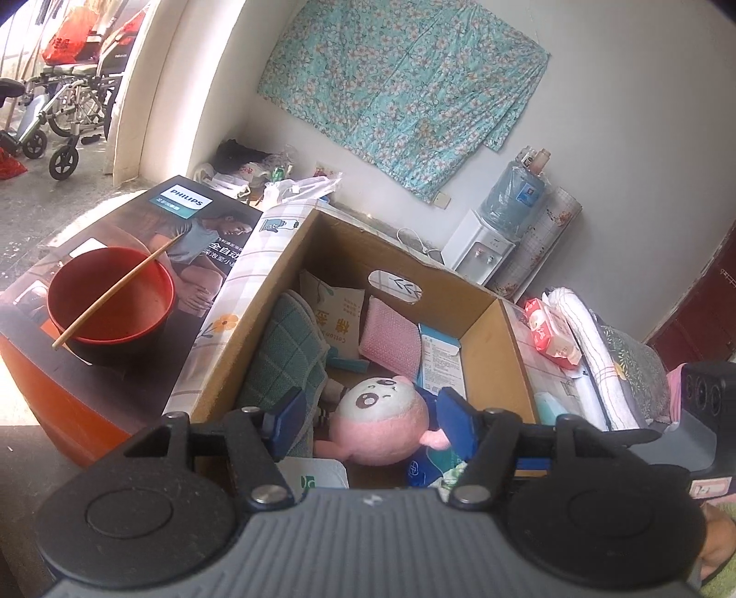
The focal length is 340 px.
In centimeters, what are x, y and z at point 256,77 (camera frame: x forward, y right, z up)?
(145.3, -61.7, 127.3)

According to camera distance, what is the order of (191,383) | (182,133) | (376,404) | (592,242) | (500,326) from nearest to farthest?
(376,404), (191,383), (500,326), (182,133), (592,242)

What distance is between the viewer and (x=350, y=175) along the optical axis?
1.877m

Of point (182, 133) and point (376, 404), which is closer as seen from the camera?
point (376, 404)

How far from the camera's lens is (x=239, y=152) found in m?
1.593

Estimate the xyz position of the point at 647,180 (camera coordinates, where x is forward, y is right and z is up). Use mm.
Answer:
(1653, 1887, 917)

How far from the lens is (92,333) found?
295 millimetres

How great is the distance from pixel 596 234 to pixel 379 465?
7.689ft

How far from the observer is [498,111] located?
1579mm

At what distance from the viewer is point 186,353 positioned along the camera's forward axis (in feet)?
1.227

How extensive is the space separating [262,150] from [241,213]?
1.395 metres

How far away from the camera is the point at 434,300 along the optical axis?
1.601ft

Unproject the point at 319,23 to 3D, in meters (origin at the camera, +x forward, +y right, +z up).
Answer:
(1.295, -0.274, 1.506)

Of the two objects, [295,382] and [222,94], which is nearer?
[295,382]

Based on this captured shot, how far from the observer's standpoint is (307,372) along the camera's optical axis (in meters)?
0.316

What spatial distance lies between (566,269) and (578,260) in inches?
4.57

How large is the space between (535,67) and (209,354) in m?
2.066

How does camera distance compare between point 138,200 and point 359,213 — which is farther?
point 359,213

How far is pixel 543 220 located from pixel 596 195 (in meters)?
0.482

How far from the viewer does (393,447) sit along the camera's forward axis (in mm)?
283

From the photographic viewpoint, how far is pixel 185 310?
41.9 cm

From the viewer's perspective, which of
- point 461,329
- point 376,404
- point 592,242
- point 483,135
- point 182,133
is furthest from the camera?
point 592,242

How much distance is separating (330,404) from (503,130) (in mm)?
1899
